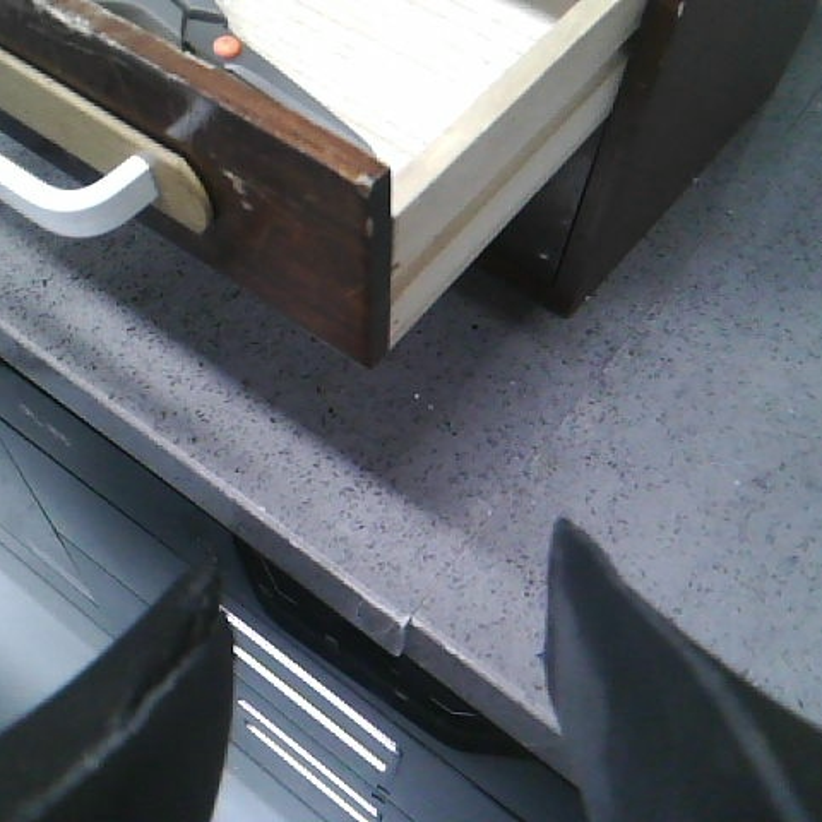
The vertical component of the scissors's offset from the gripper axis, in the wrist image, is 8.6 cm up.
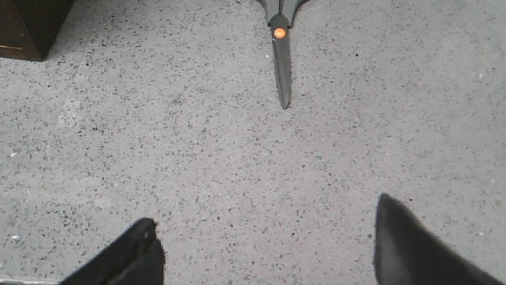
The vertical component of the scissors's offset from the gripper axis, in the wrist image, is 4.9 cm up.
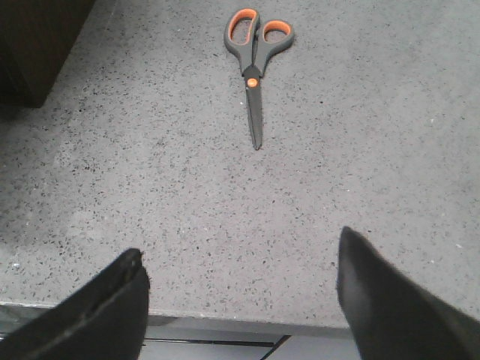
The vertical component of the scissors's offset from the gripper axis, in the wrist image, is 5.0 cm up.
